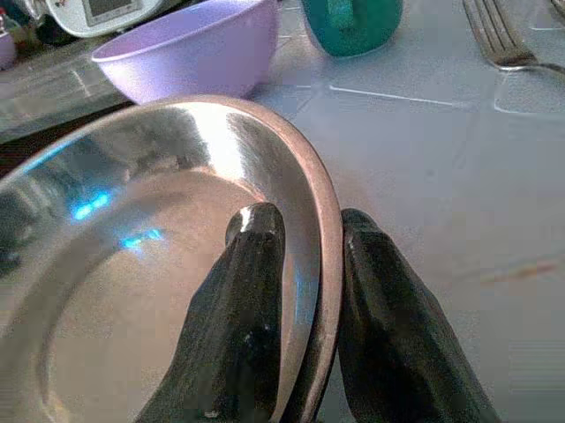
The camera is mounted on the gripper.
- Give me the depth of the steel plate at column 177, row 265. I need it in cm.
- 15.2 cm.
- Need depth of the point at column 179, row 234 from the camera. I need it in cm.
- 16.2 cm.
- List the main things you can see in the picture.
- A shiny metal dish, a purple bowl, a green cup-like item, a fork, part of a white device with a display, and two black gripper fingers are in view on a pale surface.
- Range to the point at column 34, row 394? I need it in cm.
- 13.1 cm.
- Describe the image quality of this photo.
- The photo is somewhat soft and grainy, with bright reflections on the shiny metal.
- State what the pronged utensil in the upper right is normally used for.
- It is normally used for picking up and eating food.
